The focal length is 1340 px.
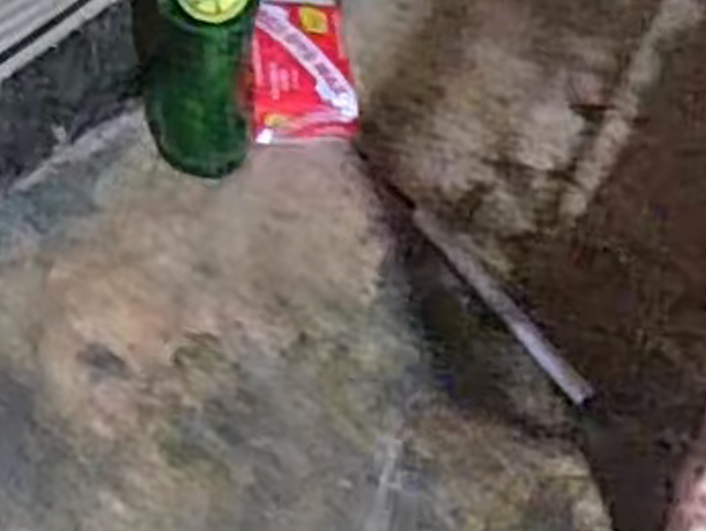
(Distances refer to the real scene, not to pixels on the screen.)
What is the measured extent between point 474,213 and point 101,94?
0.23 meters

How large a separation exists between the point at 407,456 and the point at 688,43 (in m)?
0.38

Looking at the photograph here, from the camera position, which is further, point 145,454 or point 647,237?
point 647,237

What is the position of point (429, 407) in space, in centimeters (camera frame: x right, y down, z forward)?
(4.0, 7.4, 70.1)

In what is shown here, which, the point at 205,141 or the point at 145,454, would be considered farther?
the point at 205,141

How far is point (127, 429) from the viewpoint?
0.68 metres

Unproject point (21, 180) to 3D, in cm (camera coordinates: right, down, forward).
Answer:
(-19.0, -4.9, 76.3)

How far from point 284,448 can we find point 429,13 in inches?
13.46

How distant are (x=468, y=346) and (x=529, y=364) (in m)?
0.03

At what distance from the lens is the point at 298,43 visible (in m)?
0.80

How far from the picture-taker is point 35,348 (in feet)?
2.30

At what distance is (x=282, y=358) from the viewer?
714 millimetres

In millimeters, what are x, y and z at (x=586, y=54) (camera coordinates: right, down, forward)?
(151, -137, 877)

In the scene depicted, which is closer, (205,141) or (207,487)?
(207,487)

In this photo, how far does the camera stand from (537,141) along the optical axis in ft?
2.70

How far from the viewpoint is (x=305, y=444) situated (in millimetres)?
683

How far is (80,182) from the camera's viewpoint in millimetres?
771

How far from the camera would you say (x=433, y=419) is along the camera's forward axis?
2.284 ft

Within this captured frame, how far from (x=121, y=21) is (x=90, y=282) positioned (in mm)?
160

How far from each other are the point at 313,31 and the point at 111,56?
127mm

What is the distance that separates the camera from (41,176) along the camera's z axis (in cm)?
76.9
